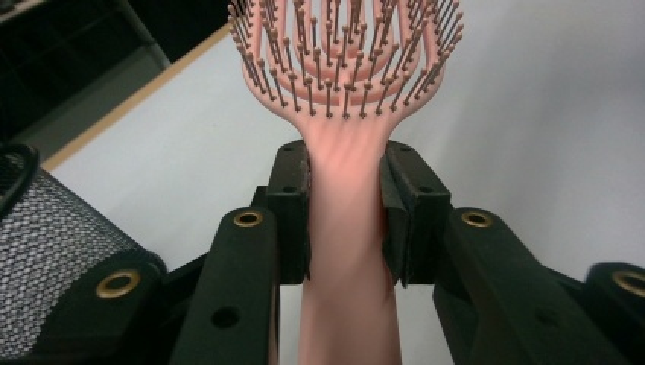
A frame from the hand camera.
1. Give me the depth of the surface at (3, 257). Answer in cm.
12.5
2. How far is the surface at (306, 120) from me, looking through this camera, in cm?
10.4
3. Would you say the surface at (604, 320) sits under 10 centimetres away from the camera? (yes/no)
Yes.
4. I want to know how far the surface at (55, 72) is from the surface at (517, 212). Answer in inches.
74.5
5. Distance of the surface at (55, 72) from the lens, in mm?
1458
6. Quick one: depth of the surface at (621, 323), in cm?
5.7
